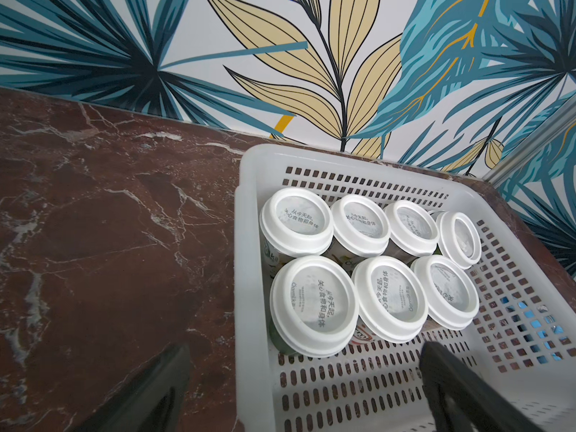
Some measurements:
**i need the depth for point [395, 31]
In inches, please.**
about 14.9 inches

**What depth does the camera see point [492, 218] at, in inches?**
about 12.3 inches

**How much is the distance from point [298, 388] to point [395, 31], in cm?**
about 48.0 centimetres

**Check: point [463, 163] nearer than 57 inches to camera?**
yes

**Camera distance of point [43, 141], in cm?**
about 29.4 centimetres

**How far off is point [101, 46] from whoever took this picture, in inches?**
about 13.1 inches

